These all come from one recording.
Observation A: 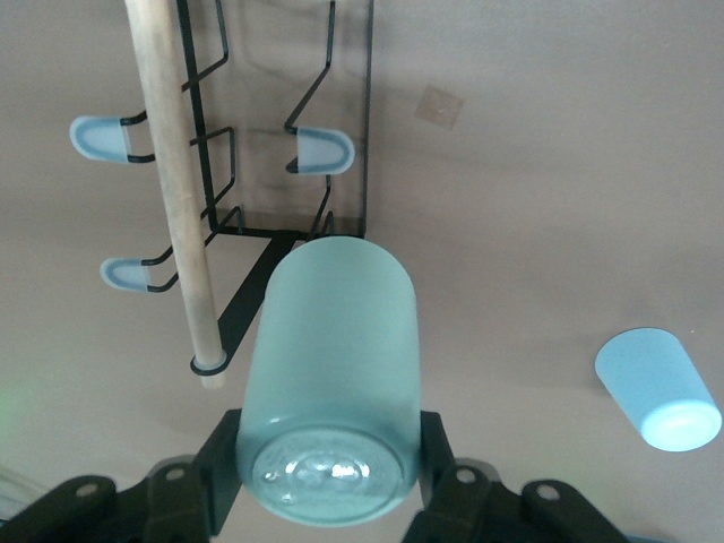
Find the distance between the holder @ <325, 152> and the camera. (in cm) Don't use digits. nineteen centimetres
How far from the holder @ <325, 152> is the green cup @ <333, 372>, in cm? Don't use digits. ten centimetres
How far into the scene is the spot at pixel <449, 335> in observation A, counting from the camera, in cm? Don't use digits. forty-two centimetres
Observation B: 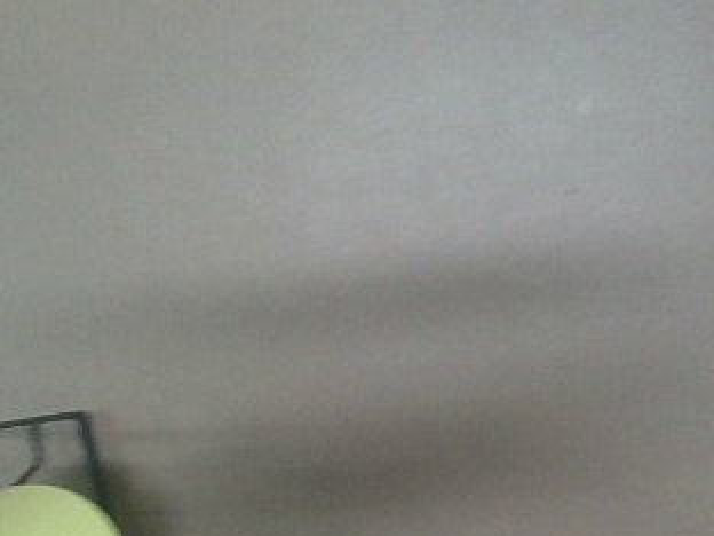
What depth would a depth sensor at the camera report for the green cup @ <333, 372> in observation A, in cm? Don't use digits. fourteen centimetres
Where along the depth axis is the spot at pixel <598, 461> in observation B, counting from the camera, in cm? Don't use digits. forty-six centimetres
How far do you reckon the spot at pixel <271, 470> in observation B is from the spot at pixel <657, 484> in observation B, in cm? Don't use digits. twenty-one centimetres
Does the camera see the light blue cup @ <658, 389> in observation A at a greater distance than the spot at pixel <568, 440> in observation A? nope
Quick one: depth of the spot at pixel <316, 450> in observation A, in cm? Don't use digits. thirteen centimetres
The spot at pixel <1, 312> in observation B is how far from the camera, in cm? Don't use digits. forty-nine centimetres
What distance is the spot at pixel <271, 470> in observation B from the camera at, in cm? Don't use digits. forty-eight centimetres
